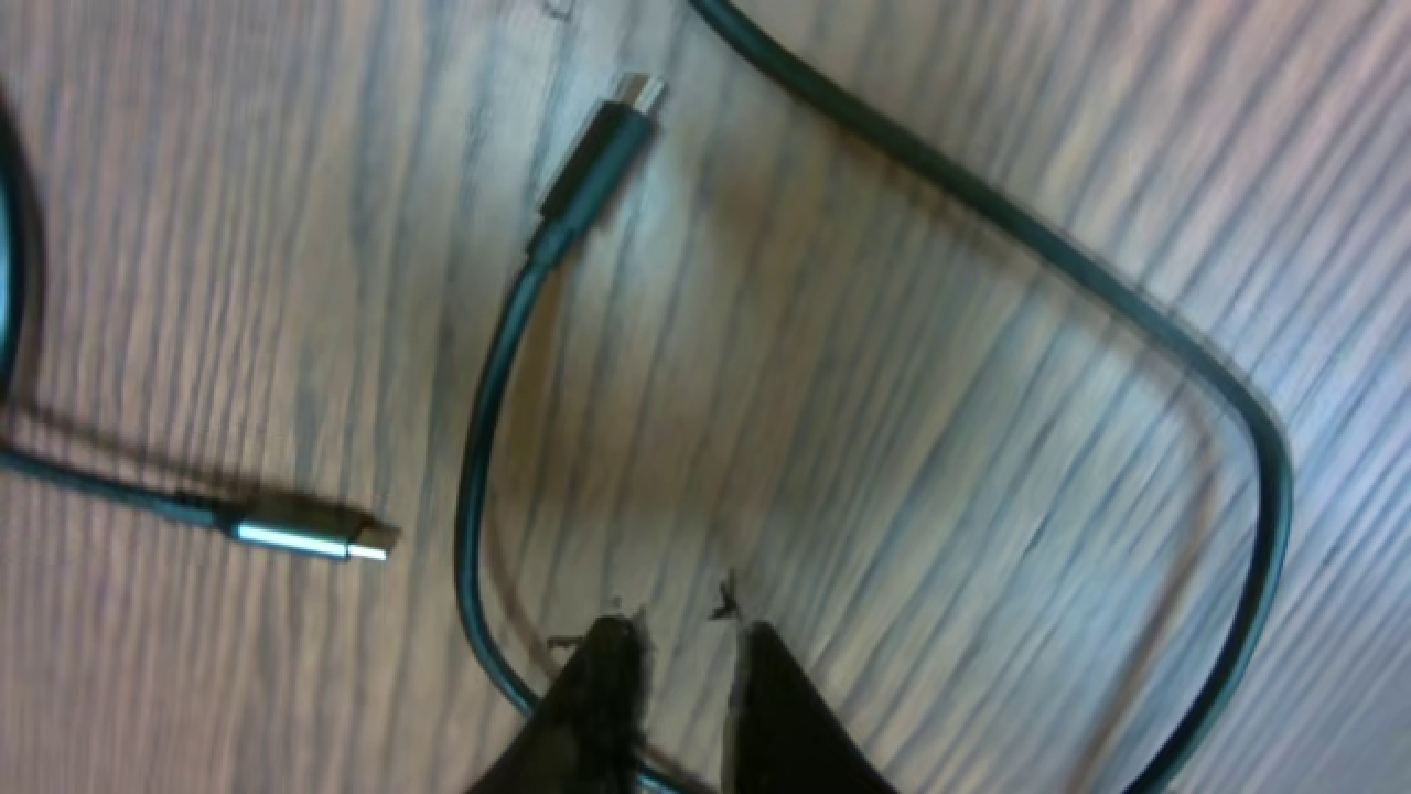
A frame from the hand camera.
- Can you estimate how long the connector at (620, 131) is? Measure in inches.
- approx. 1.2 in
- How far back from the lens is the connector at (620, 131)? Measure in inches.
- approx. 4.9 in
